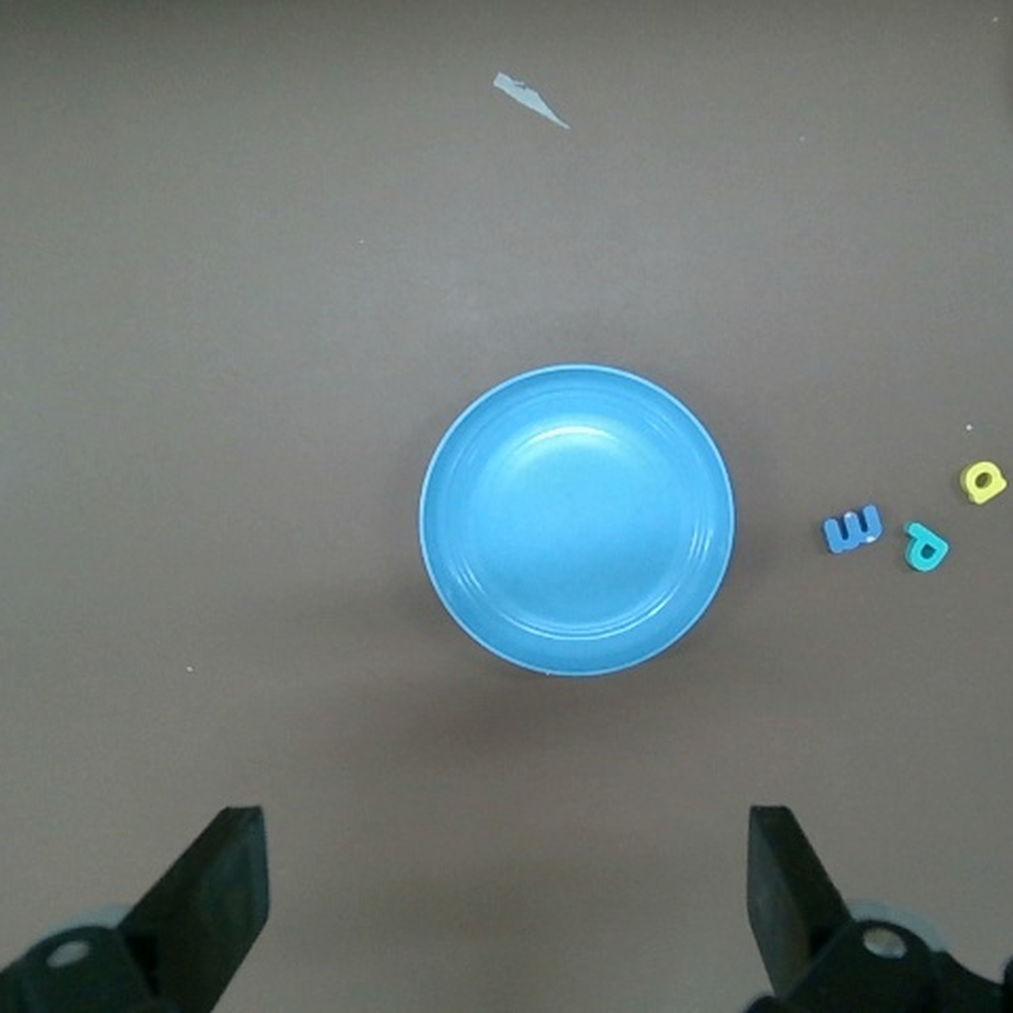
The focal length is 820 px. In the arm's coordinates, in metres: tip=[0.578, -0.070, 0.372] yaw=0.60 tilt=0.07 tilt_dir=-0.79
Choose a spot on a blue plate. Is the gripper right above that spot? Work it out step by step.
Blue plate: pixel (577, 505)
Going straight down, the gripper lands at: (538, 524)
Offset right in the image ≈ 0.025 m
Offset up in the image ≈ 0.011 m
Image right, in the arm's axes = (cos(yaw), sin(yaw)) = (cos(0.60), sin(0.60)) = (0.825, 0.565)
Image up, in the arm's axes = (-sin(yaw), cos(yaw)) = (-0.565, 0.825)
Move = offset right · image right + offset up · image up = 0.025 · (0.825, 0.565) + 0.011 · (-0.565, 0.825) = (0.014, 0.023) m
Goal = tip + move = (0.578, -0.070) + (0.014, 0.023) = (0.592, -0.047) m
Distance to move = √(0.014² + 0.023²) = 0.027 m
Lined up (within 0.02 m)? 0.027 ≥ 0.02, so no
